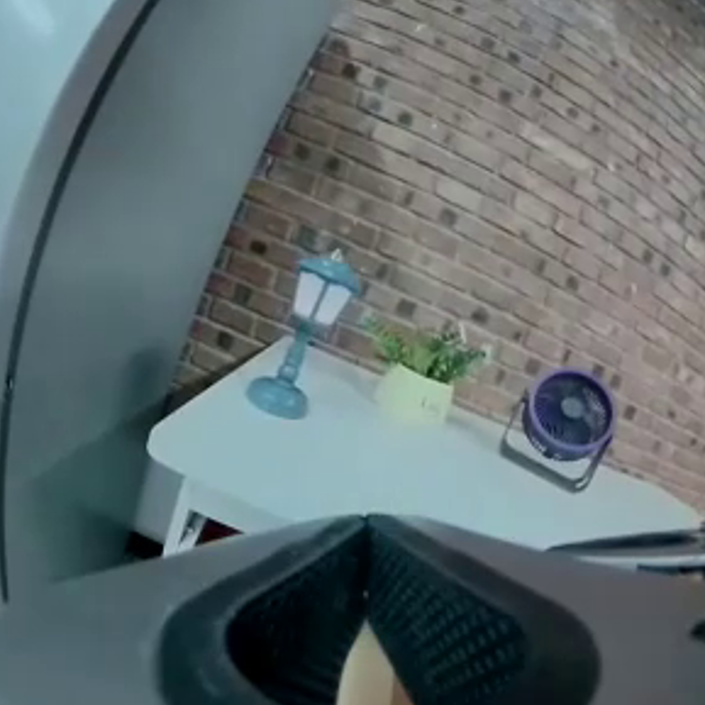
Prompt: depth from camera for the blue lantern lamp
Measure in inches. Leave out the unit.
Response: 14.6

